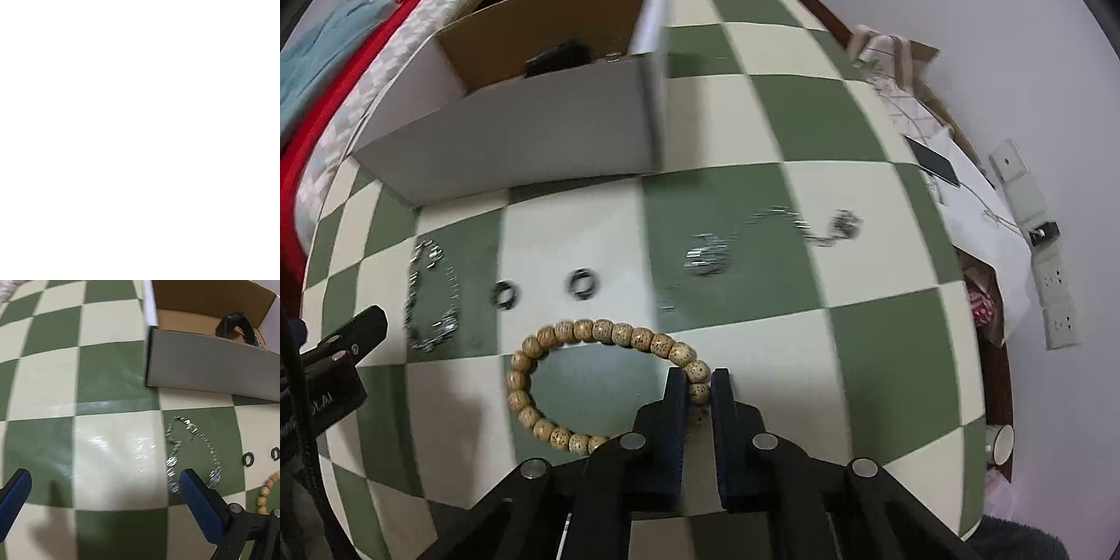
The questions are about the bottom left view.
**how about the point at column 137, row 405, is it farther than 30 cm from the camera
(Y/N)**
N.

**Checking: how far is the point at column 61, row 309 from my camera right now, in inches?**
7.8 in.

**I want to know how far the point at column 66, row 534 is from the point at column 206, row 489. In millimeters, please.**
116 mm.

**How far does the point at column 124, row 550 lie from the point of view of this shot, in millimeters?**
118 mm.

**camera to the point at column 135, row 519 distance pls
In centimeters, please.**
12.7 cm.

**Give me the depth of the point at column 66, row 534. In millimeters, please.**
118 mm.

